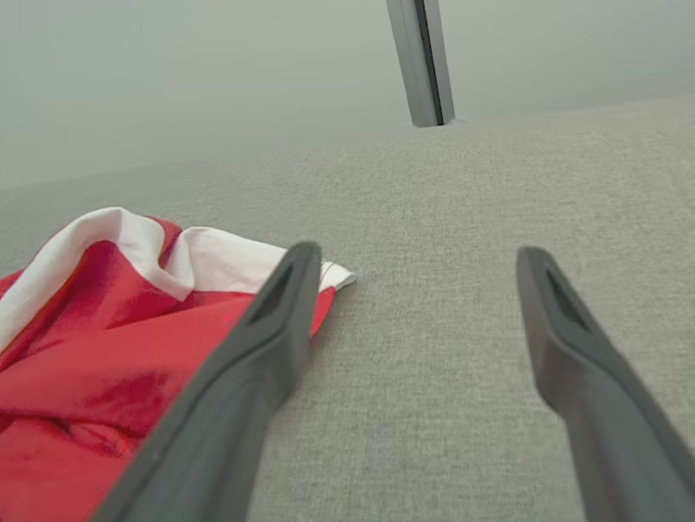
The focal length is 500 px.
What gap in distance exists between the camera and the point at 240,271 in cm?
26.1

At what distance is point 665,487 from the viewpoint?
5.7 centimetres

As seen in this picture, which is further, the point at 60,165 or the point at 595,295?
the point at 60,165

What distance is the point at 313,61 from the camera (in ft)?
2.249

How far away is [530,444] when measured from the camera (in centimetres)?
16.7

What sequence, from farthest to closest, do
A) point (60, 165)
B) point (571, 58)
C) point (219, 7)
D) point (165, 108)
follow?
point (60, 165)
point (165, 108)
point (219, 7)
point (571, 58)

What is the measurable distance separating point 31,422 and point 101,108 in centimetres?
73.6

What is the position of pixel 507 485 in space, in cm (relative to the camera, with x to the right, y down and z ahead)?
(5.2, 7.3, 16.0)

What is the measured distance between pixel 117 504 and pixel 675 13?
694 millimetres

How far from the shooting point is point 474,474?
166 millimetres

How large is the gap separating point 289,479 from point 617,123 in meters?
0.317

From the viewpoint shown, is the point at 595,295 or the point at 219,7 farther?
the point at 219,7

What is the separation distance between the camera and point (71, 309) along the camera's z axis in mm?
246

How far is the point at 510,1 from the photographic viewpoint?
569mm

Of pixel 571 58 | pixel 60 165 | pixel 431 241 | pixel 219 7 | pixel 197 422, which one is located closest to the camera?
pixel 197 422

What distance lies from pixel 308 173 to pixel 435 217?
0.440 ft

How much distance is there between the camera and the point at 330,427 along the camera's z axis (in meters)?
0.197

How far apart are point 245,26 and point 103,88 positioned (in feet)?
0.880

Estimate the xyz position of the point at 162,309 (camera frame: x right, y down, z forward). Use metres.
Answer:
(-0.083, 0.021, 0.245)

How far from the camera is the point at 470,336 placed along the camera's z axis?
208mm

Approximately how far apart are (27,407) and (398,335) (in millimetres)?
146

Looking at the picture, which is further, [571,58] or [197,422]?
[571,58]

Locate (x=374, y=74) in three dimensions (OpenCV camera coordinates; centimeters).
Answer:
(3.6, -25.6, 67.3)
